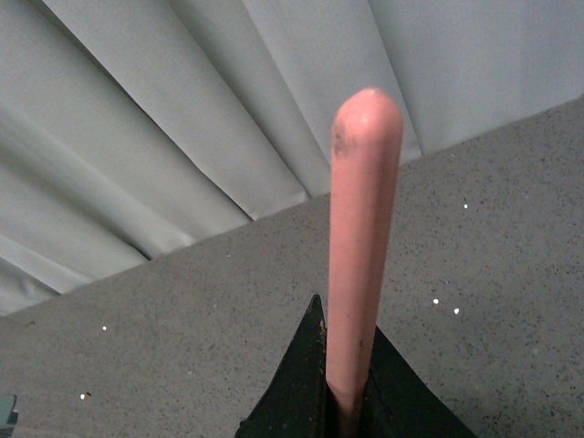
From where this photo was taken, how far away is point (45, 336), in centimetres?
About 54.8 cm from the camera.
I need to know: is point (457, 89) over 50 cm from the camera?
no
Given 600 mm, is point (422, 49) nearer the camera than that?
yes
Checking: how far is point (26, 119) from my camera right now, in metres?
Approximately 0.344 m.
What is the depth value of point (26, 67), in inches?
The camera is 11.7 in from point (26, 67).
